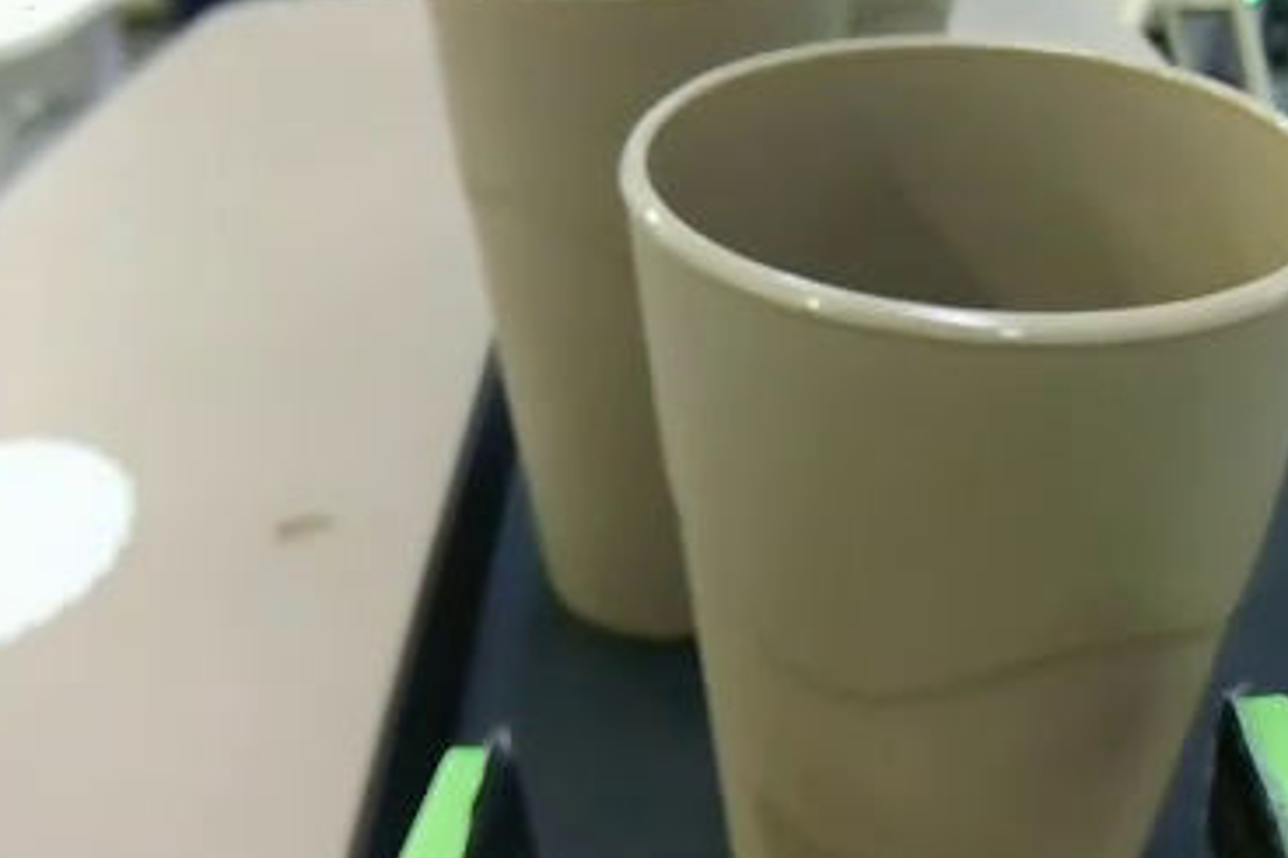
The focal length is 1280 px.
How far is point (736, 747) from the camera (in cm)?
16.8
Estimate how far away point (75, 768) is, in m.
0.26
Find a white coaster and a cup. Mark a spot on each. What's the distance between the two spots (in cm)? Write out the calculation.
White coaster: at (5, 534), depth ~ 33.4 cm
Cup: at (992, 702), depth ~ 13.5 cm
Difference across the image ~ 25.3 cm
Depth difference = 33.4 - 13.5 = 19.9 cm
Distance = sqrt(difference across the image**2 + depth difference**2) = sqrt(25.3**2 + 19.9**2) = 32.2 cm
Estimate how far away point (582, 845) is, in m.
0.25
